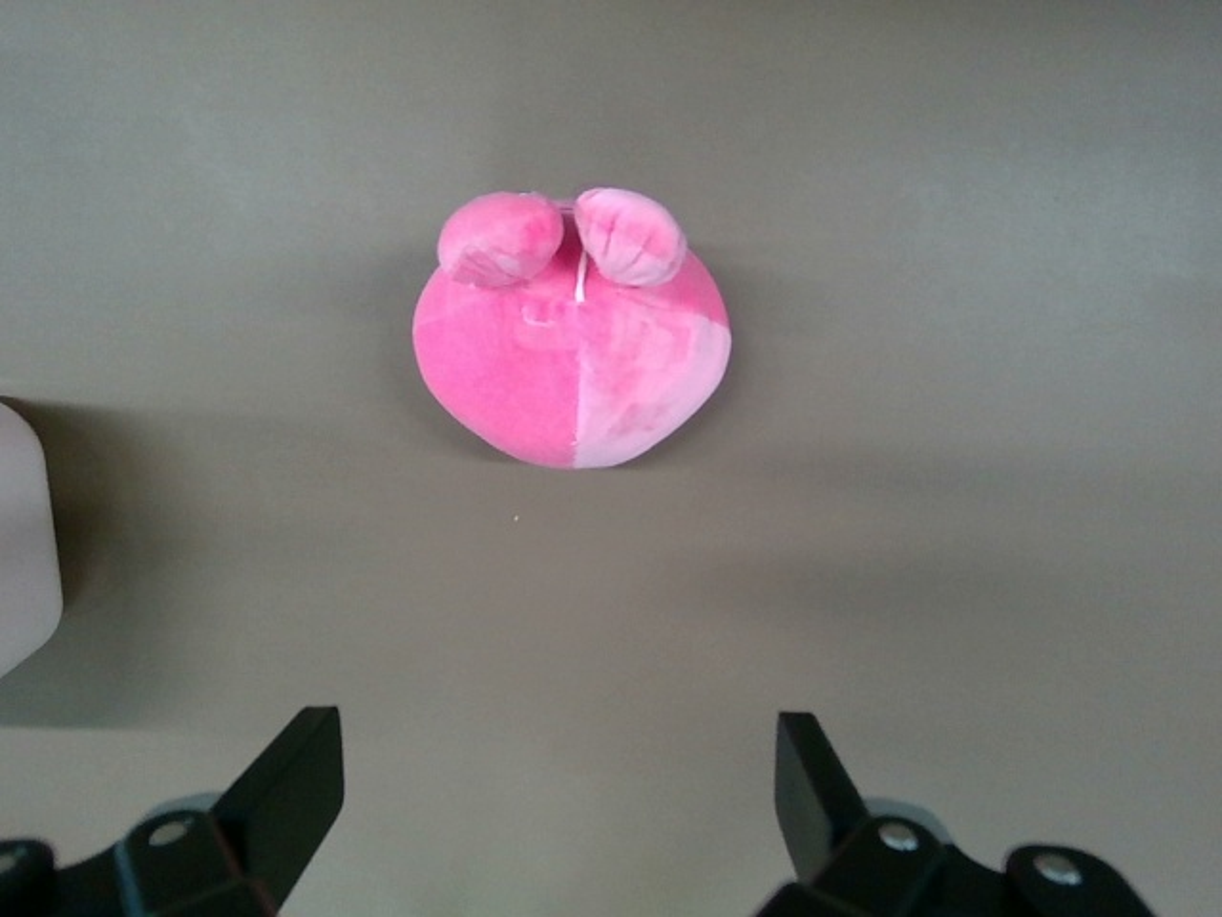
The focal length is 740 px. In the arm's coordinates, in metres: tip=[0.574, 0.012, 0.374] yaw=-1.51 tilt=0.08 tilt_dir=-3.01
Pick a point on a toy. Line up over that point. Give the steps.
Toy: pixel (571, 356)
Going straight down, the gripper lands at: (592, 443)
Error right in the image ≈ -0.007 m
Error up in the image ≈ 0.070 m
Image right, in the arm's axes = (cos(yaw), sin(yaw)) = (cos(-1.51), sin(-1.51)) = (0.061, -0.998)
Image up, in the arm's axes = (-sin(yaw), cos(yaw)) = (0.998, 0.061)
Move = error right * image right + error up * image up = -0.007 * (0.061, -0.998) + 0.070 * (0.998, 0.061) = (0.069, 0.011) m
Target = tip + move = (0.574, 0.012) + (0.069, 0.011) = (0.643, 0.023) m
Length of the move = sqrt(0.069^2 + 0.011^2) = 0.070 m
Lined up to begin with (within 0.02 m)? 0.070 >= 0.02, so no
